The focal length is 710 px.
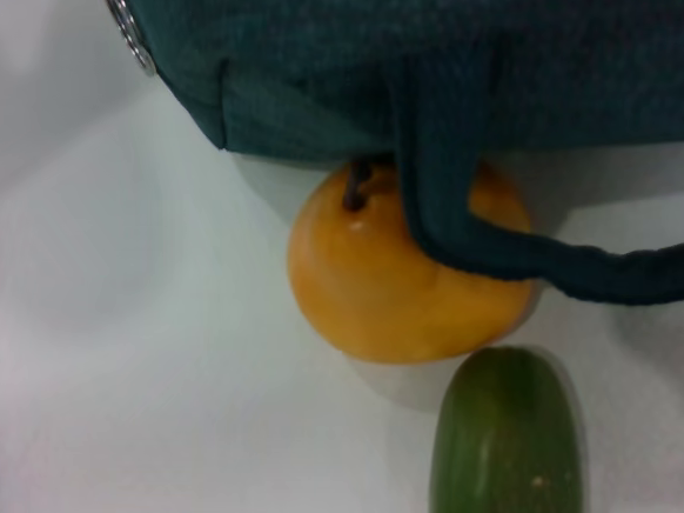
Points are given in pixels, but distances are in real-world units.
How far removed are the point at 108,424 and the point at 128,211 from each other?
89 mm

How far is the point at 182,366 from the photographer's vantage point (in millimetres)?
289

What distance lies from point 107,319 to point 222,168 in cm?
8.0

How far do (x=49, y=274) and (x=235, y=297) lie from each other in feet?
0.292

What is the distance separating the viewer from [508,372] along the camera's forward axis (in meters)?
0.224

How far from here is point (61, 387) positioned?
30.4 centimetres

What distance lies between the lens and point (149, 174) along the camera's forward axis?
12.04 inches

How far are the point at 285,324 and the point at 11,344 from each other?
127mm

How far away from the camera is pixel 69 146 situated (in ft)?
1.050

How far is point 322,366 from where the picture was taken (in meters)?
0.272

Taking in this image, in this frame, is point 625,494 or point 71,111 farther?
point 71,111

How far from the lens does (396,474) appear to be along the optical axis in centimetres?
25.8

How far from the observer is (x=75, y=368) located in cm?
30.3

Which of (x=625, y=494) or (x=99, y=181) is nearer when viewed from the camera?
(x=625, y=494)

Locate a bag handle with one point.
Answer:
(458, 210)

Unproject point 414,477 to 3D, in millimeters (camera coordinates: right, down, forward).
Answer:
(26, 79, 255)

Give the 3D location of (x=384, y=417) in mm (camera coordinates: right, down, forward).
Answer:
(16, 59, 262)
